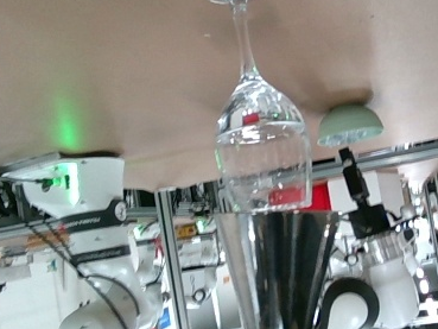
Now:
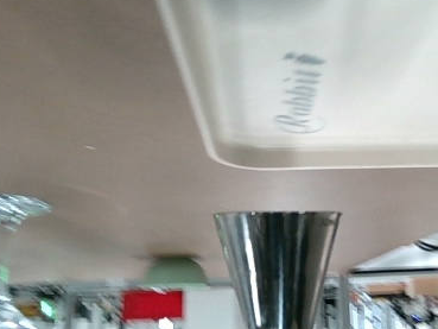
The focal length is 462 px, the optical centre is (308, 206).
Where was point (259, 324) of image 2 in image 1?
moved
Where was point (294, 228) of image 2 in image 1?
moved
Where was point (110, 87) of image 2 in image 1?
out of view
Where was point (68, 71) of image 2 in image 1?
out of view
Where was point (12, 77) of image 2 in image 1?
out of view
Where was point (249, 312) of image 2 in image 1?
moved
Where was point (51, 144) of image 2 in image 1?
out of view
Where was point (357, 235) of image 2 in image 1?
out of view
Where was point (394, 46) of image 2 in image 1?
out of view
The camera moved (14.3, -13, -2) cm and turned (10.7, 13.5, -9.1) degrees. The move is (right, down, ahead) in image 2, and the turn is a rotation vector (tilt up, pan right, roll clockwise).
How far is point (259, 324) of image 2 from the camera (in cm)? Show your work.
Match in image 1: it moved, so can't triangulate
Depth ≈ 13.6 cm
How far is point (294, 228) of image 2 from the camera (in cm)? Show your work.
Match in image 1: it moved, so can't triangulate
Depth ≈ 12.9 cm
